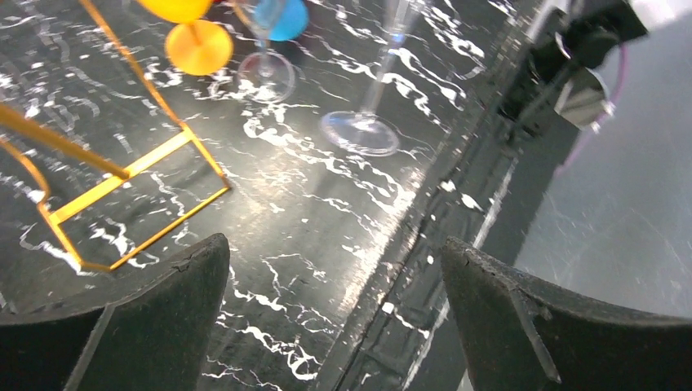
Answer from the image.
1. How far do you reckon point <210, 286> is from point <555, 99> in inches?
about 20.6 inches
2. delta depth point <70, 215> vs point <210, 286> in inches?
about 9.3 inches
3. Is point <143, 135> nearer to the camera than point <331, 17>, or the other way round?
point <143, 135>
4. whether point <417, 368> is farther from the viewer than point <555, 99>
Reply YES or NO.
NO
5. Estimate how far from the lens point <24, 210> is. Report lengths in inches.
about 14.2 inches
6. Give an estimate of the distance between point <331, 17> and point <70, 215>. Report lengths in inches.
about 15.1 inches
